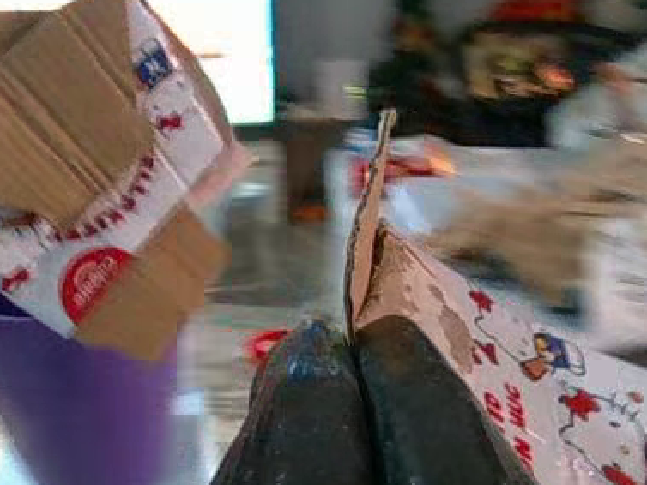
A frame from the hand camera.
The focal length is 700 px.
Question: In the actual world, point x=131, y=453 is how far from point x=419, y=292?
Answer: About 79 centimetres.

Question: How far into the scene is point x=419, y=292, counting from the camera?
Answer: About 13 centimetres.

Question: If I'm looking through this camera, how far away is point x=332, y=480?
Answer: About 6 centimetres.

